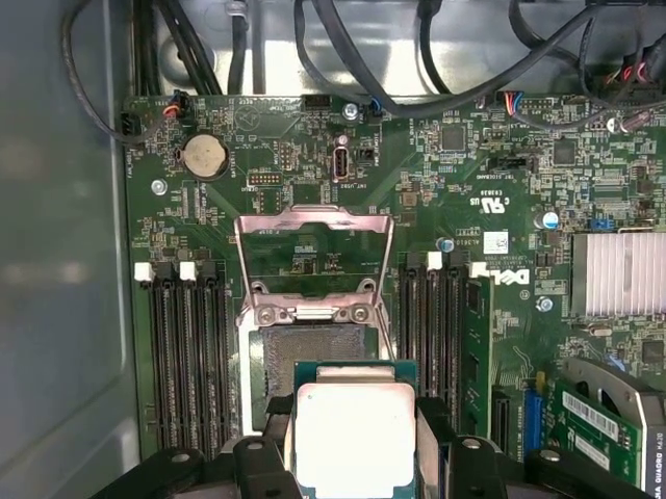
> Order the spot at pixel <388, 428> and the spot at pixel <394, 181> by distance to the camera: which is closest? Reply in plain English.
The spot at pixel <388, 428>, by the look of it.
> At what distance from the camera does the spot at pixel <460, 57> appear (inches)? Reply in plain English.
8.7 in from the camera.
> Length of the straight line joining the spot at pixel <388, 428> and the spot at pixel <394, 181> (inches)? Reply in plain English.
They're about 4.8 in apart.
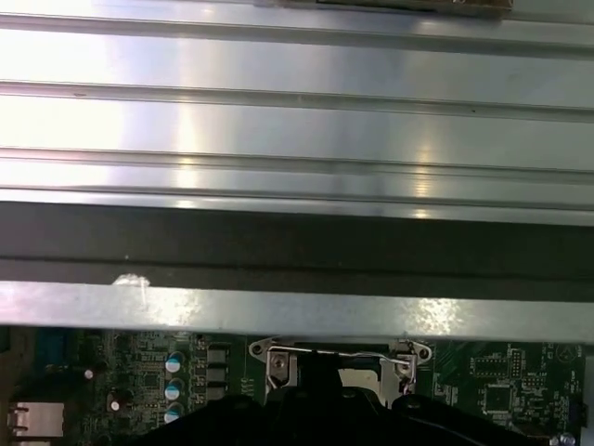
> At what distance from the camera does the spot at pixel <518, 98> appear (inches)? Reply in plain English.
9.2 in from the camera.
> Length of the straight line joining the spot at pixel <295, 187> and the spot at pixel <215, 185> (inches)? Reply in plain English.
They're about 1.9 in apart.
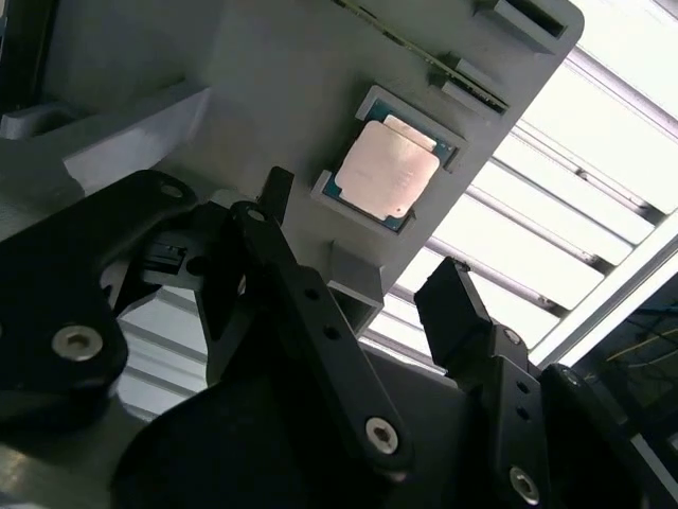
> At what distance from the camera does the spot at pixel <356, 214> appear (inches)? Reply in plain English.
8.9 in from the camera.
> Length of the straight line joining the spot at pixel <202, 422> and the spot at pixel <356, 214> (inches)? Reply in plain English.
They're about 6.8 in apart.
